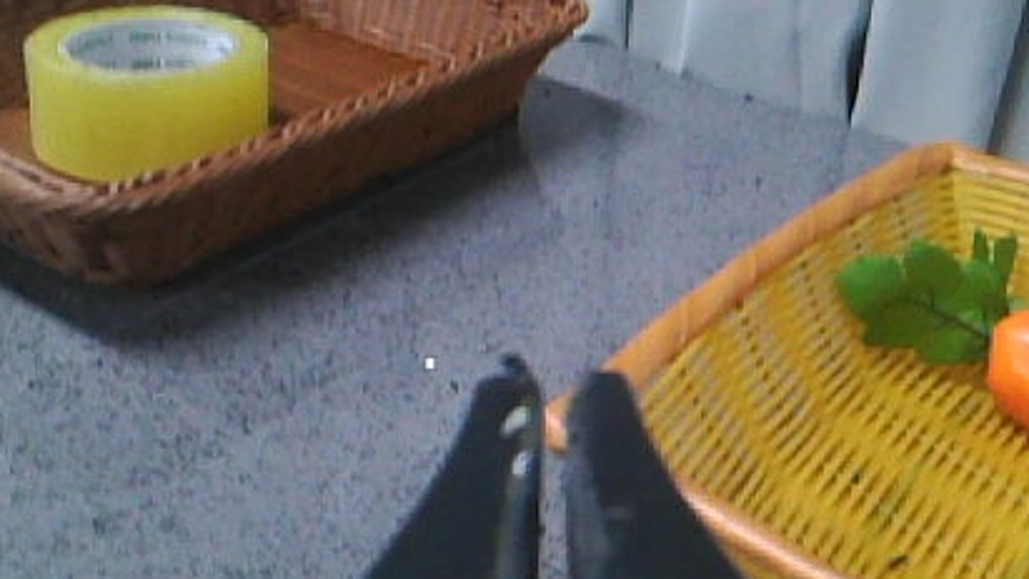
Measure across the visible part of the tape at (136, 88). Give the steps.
True size ≈ 10.5 cm
Opposite edges: (31, 101), (267, 79)
Size in the image = √((267 − 31)² + (101 − 79)²) = 237 px
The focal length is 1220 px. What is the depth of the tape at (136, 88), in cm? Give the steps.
Distance = focal length × true size / size in the image = 1220 × 10.5 / 237 = 54.1 cm
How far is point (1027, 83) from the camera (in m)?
0.674
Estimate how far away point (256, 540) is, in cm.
38.0
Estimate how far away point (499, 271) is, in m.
0.537
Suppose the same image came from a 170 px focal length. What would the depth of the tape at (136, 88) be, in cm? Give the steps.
Distance = focal length × true size / size in the image = 170 × 10.5 / 237 = 7.5 cm
